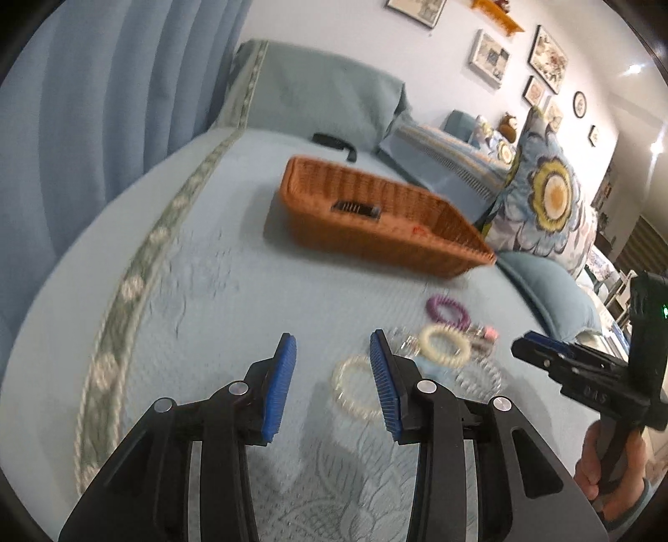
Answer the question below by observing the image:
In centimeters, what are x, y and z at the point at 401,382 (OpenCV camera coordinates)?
(2.3, 3.6, 8.1)

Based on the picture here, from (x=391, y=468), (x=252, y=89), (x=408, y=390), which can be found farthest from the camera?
(x=252, y=89)

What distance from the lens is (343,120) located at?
1008mm

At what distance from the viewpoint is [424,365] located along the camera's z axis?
21.1 cm

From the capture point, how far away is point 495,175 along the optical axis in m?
0.566

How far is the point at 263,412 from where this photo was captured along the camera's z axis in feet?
0.228

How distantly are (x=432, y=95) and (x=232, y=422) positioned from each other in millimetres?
1649

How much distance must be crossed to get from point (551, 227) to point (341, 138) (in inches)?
36.34

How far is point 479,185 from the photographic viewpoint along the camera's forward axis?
591 millimetres

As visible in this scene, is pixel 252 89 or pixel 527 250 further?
pixel 252 89

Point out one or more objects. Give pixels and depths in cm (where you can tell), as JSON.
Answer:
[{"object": "flowered cushion", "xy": [542, 199], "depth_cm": 41.9}, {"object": "brown wicker basket", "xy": [376, 217]}, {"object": "black comb-like clip", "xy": [354, 208]}]

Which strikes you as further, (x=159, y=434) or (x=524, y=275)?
(x=524, y=275)

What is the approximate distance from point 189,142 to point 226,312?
2.559 ft

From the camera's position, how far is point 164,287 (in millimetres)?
193

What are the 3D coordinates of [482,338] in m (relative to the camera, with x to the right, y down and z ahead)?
(0.174, 0.073, 0.258)

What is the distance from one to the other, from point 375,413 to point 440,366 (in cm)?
8.8

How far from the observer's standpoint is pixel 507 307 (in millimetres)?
352

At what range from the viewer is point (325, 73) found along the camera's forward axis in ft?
2.901
